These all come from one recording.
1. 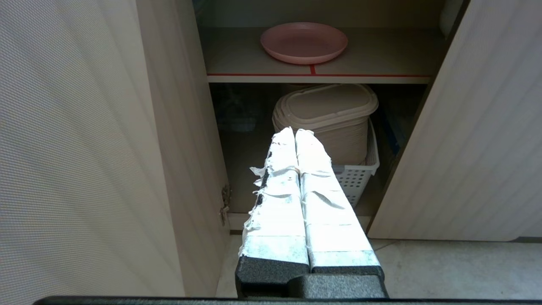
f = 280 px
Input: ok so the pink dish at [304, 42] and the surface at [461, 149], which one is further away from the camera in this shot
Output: the pink dish at [304, 42]
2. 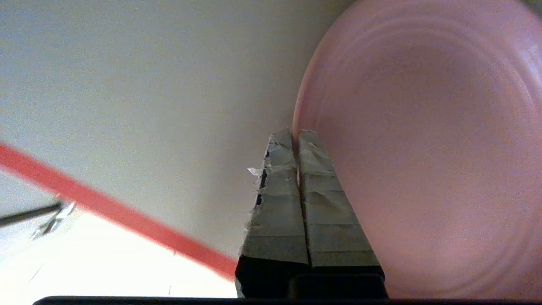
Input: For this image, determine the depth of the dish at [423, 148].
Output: 6.9 inches
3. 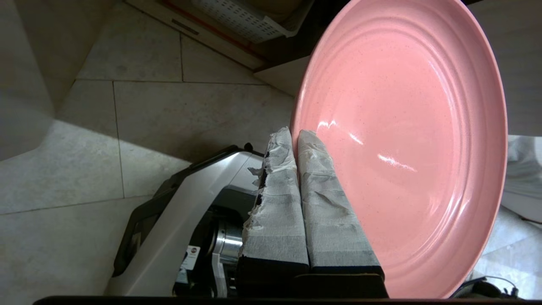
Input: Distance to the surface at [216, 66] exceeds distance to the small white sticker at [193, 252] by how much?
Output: 6.5 inches
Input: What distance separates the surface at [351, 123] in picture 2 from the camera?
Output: 6.4 inches
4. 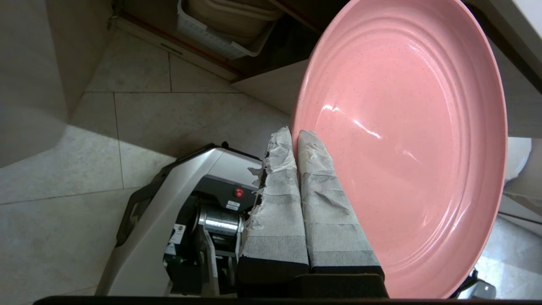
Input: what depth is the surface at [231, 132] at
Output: 42.3 inches
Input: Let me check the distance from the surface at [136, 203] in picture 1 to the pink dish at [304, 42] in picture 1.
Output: 20.7 inches
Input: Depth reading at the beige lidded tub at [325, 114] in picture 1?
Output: 24.1 inches
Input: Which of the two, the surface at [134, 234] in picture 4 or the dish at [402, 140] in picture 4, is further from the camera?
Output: the surface at [134, 234] in picture 4
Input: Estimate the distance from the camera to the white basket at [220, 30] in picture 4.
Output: 30.2 inches
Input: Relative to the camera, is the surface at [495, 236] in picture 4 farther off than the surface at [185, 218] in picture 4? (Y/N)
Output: Y
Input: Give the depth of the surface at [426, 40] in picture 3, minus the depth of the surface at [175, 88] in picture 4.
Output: -31.0 inches
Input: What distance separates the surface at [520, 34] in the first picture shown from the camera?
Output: 14.5 inches
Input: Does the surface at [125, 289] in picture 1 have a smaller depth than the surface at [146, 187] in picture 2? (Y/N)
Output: N
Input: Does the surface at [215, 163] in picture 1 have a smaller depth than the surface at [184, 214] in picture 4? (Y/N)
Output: Y
